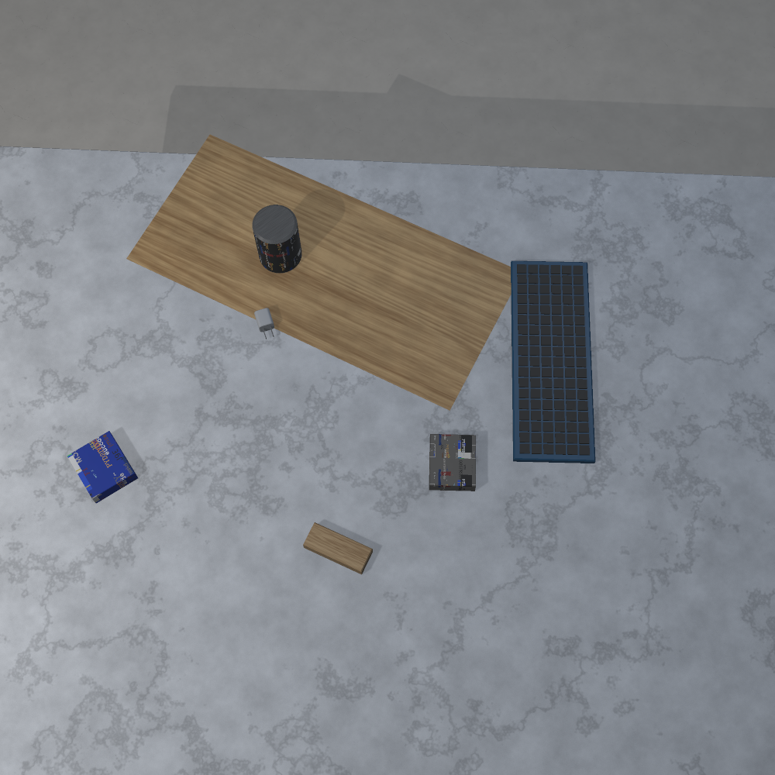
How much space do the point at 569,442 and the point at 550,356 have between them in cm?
15.2

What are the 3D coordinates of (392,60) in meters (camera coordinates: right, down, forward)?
(0.013, -0.820, 2.955)

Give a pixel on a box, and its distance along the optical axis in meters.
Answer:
[102,466], 1.858 meters

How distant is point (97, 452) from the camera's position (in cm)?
186.8

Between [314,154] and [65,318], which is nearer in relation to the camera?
[65,318]

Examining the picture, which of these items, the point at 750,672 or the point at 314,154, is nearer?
the point at 750,672

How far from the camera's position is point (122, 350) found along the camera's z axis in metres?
1.97

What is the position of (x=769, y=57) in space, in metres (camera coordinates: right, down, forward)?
(0.956, -0.826, 2.947)

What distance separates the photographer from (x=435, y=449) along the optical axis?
1865mm

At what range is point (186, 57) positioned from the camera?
2964 mm

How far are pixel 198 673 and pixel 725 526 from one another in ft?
2.76

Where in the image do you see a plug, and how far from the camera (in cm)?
(264, 320), 195.6 cm

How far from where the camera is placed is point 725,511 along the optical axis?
1850mm

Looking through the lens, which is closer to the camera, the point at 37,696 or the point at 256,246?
the point at 37,696

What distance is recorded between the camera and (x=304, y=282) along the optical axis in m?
2.01

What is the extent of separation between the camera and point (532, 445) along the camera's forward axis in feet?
6.16

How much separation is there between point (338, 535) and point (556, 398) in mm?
419

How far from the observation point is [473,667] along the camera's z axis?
1.76 metres

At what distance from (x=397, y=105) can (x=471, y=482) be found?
135.8 centimetres
